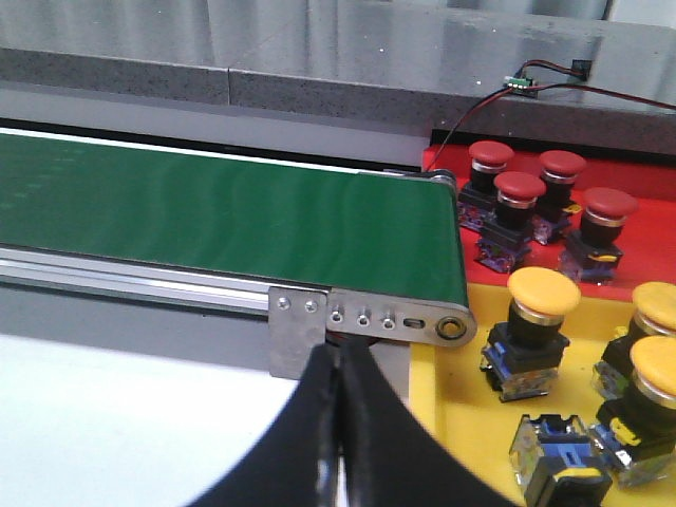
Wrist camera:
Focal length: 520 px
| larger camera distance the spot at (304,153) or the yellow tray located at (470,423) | The spot at (304,153). |
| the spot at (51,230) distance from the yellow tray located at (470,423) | 278 mm. |
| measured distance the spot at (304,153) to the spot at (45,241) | 338 mm. |
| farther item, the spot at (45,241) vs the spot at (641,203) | The spot at (641,203). |
